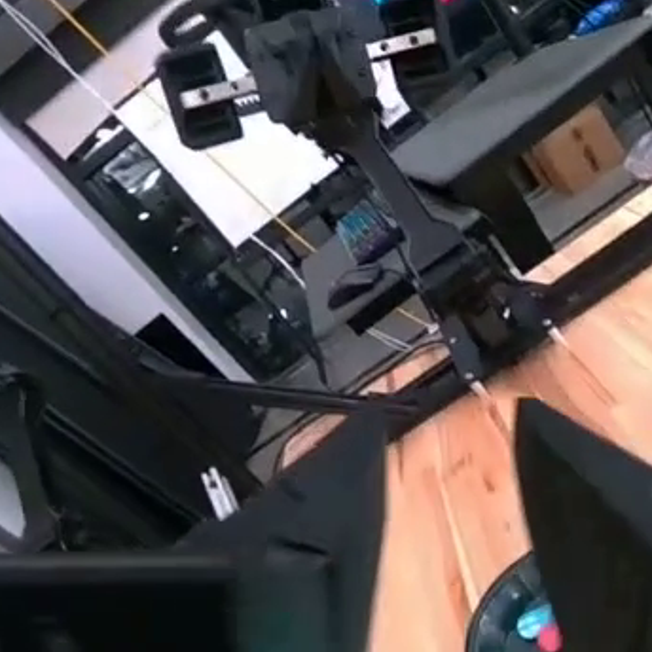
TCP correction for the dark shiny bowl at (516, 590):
right: 71 mm, down: 278 mm
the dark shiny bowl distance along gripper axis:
242 mm
